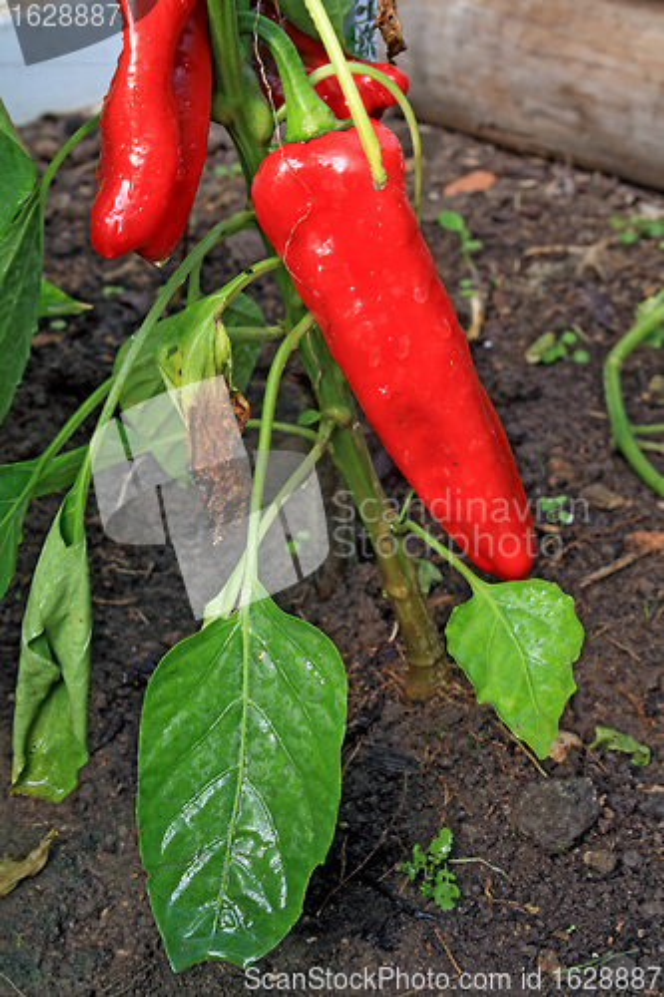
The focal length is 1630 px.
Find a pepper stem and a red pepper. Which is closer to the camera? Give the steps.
Pepper stem: pixel (375, 521), depth ≈ 54.6 cm
Red pepper: pixel (395, 337), depth ≈ 48.7 cm
Depths: 48.7 < 54.6
Closer to the camera: red pepper
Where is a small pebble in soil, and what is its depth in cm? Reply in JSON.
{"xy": [557, 812], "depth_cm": 56.1}
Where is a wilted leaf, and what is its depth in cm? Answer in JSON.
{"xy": [52, 664], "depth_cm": 50.9}
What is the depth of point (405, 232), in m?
0.471
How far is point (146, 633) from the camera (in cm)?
62.8
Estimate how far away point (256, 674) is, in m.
0.491
